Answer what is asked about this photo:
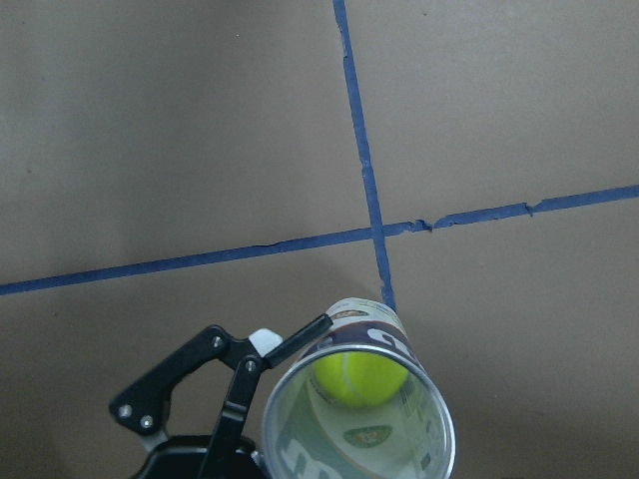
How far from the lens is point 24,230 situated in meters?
0.442

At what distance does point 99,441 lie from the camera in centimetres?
41.9

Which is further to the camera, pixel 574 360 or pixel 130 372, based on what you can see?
pixel 130 372

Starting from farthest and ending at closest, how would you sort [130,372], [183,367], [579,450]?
[130,372], [579,450], [183,367]

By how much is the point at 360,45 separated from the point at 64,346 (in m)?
0.389

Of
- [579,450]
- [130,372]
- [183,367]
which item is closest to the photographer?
[183,367]

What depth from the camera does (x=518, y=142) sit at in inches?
15.56

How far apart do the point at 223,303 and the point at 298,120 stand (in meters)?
0.179

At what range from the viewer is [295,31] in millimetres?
425

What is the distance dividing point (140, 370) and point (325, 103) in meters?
0.296

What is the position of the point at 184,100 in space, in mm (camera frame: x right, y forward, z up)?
(-128, 433, 129)

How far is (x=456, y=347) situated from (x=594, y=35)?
292mm

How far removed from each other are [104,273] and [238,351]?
0.269 meters

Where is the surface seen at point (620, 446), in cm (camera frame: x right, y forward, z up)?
(24.1, 36.8, -16.8)

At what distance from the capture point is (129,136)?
43.6 cm

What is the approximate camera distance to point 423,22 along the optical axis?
0.412m

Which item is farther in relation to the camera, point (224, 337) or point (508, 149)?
point (508, 149)

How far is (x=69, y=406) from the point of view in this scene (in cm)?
42.4

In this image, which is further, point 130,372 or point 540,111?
point 130,372

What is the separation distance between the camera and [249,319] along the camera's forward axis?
16.19 inches

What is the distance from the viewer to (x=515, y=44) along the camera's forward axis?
0.401 metres

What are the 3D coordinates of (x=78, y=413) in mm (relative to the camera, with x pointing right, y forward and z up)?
(-222, 423, -161)

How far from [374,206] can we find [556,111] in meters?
0.174
